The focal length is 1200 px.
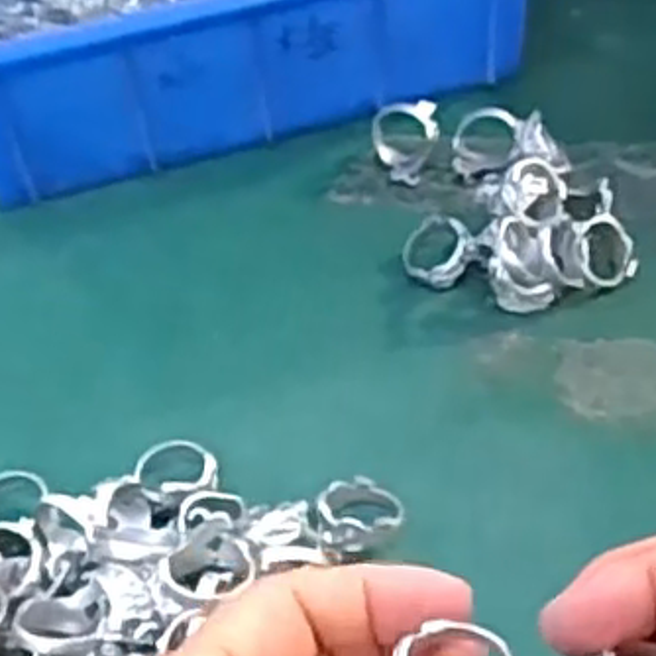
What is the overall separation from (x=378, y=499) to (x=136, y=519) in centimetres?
7.3

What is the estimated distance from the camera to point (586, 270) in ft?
1.357

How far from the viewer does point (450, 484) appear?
14.57 inches

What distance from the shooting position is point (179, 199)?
0.472 meters

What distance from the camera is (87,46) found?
16.81 inches

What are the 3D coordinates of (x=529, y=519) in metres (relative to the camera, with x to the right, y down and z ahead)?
(0.061, 0.058, 0.359)

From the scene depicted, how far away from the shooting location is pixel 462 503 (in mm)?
364

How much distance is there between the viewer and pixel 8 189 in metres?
0.467

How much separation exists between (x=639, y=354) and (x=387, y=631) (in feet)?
0.598

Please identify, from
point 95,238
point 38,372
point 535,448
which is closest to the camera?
point 535,448

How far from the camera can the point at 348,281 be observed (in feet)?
1.424

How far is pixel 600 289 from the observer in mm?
415

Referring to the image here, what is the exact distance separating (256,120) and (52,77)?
0.082 metres

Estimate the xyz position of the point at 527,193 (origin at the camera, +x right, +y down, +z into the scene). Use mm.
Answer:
(71, -48, 425)

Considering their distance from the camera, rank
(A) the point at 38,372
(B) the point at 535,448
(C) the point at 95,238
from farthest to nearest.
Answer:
(C) the point at 95,238
(A) the point at 38,372
(B) the point at 535,448

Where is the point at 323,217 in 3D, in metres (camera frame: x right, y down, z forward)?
(-0.002, -0.042, 0.458)

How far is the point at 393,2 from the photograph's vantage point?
0.450 metres

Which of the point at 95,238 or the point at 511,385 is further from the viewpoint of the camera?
the point at 95,238

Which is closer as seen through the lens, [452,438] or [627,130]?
[452,438]

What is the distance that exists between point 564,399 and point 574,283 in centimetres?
4.7

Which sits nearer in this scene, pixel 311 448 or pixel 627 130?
pixel 311 448

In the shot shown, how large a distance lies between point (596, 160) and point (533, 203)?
0.050m

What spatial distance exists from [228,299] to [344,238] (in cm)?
5.0
